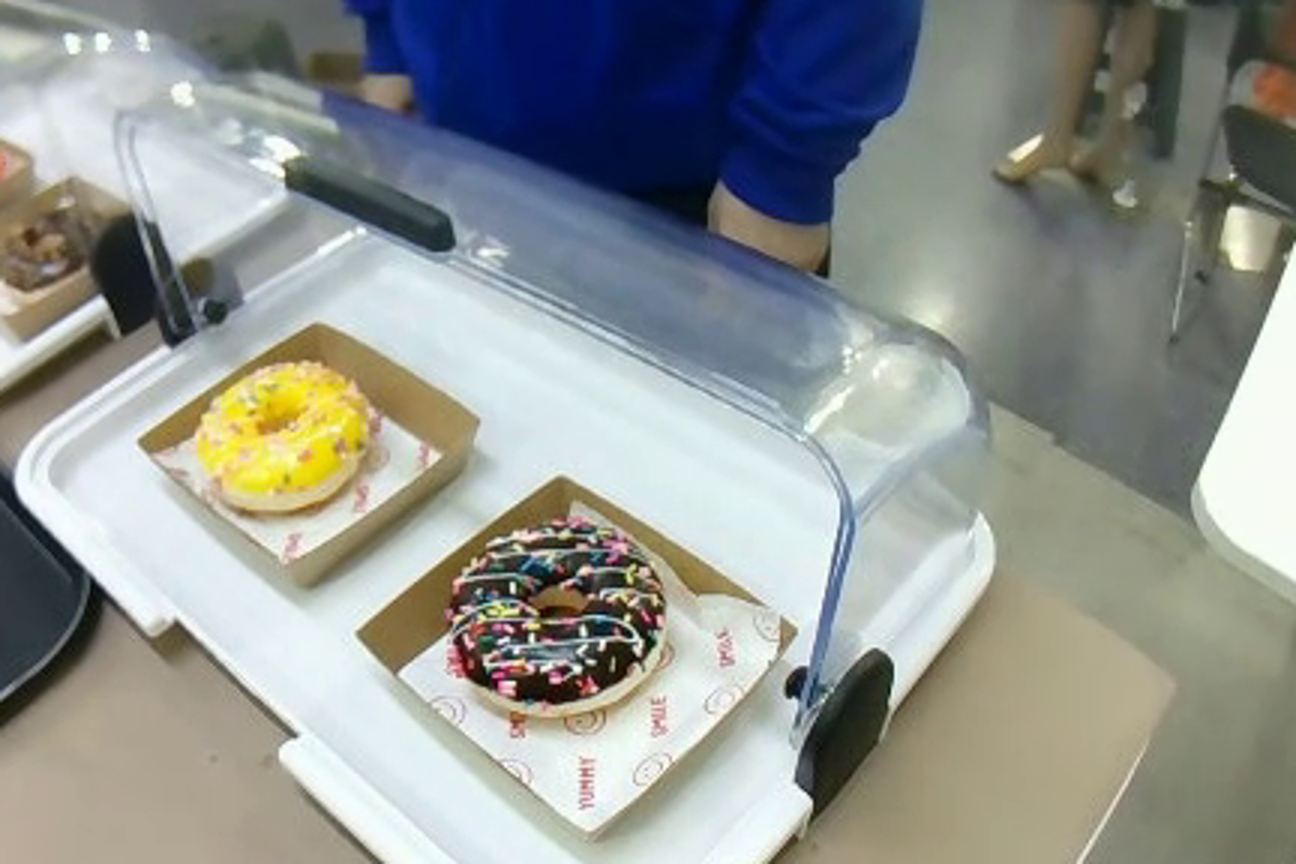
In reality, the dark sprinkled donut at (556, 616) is 9.0 cm wide.
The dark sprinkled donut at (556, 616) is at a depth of 45.2 cm.
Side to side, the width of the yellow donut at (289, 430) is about 8.7 cm.
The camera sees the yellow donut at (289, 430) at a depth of 54.9 cm.
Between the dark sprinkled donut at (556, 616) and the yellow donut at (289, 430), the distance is 18.5 cm.
